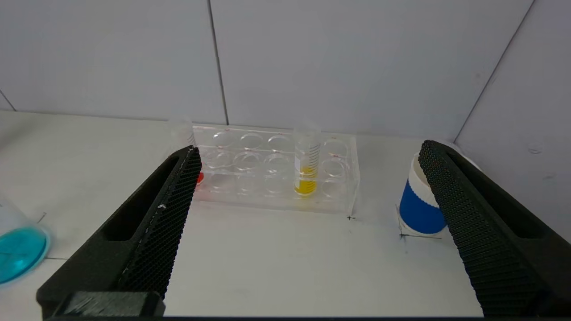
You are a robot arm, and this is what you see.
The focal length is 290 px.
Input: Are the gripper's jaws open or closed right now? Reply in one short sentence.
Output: The gripper is open.
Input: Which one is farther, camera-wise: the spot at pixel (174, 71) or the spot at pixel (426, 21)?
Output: the spot at pixel (174, 71)
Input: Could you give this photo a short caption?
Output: Robot gripper facing a clear tube rack
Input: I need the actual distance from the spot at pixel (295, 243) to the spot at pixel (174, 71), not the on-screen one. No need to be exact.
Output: 0.32 m
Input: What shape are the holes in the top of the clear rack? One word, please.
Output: Round
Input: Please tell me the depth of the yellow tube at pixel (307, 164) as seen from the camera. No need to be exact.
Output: 0.33 m
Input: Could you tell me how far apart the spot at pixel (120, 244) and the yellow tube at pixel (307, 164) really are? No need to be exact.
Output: 0.27 m
